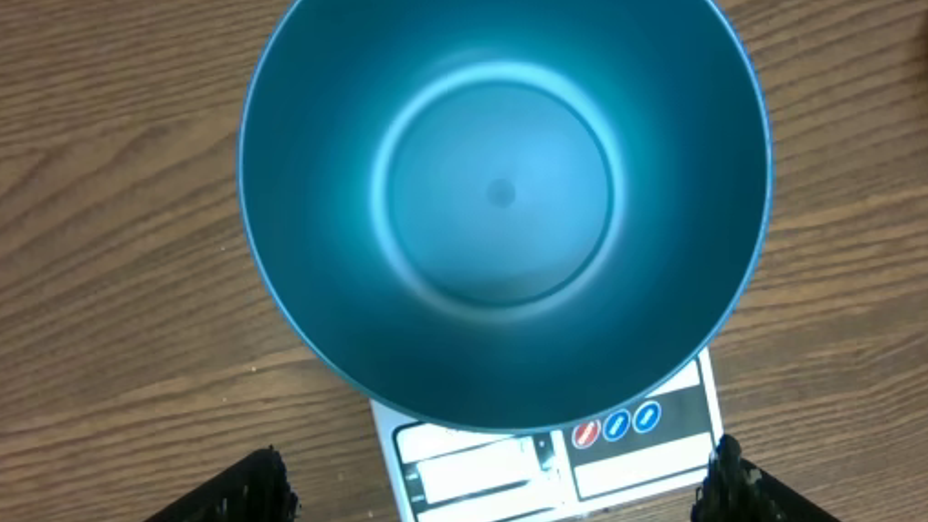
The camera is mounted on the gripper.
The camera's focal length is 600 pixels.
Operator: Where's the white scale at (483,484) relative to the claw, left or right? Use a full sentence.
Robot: Relative to the gripper, the white scale is on the left.
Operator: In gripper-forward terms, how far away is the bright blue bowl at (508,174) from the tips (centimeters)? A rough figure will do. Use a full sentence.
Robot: In the gripper's forward direction, the gap from the tips to the bright blue bowl measures 18 cm.
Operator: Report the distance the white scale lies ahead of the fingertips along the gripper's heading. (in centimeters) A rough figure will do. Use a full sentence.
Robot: The fingertips would come level with the white scale after a forward move of 13 cm.
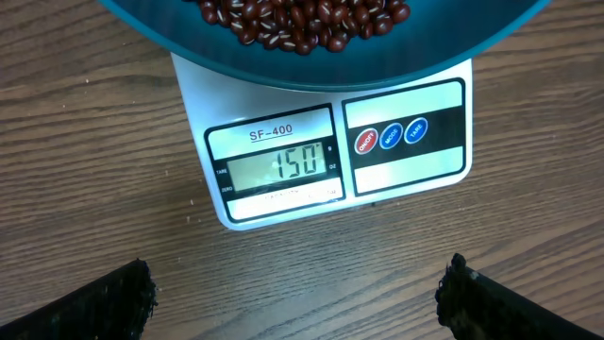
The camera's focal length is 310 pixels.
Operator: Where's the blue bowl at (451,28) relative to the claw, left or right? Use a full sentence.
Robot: Relative to the gripper, the blue bowl is on the right.
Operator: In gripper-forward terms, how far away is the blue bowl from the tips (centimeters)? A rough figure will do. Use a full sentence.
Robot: In the gripper's forward direction, the gap from the tips to the blue bowl measures 4 cm.
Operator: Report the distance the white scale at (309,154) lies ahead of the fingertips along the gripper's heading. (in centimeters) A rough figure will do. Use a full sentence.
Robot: The fingertips would come level with the white scale after a forward move of 9 cm.
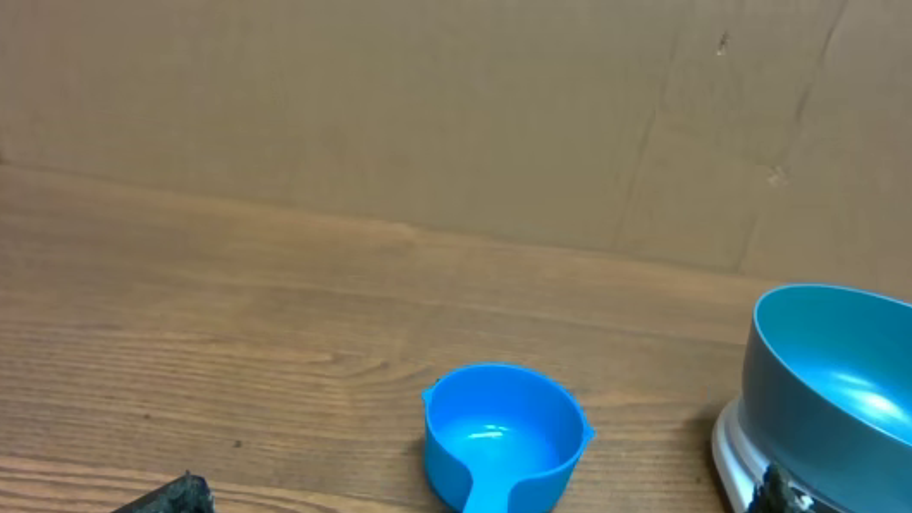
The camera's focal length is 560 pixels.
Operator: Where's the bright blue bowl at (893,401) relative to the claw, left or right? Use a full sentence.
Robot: Relative to the gripper, the bright blue bowl at (893,401) is on the right.
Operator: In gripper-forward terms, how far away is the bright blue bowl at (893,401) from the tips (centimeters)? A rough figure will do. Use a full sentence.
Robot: In the gripper's forward direction, the gap from the tips to the bright blue bowl at (893,401) measures 23 cm.
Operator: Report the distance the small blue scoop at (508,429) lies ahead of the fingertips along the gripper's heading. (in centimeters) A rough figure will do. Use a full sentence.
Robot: The fingertips would come level with the small blue scoop at (508,429) after a forward move of 20 cm.
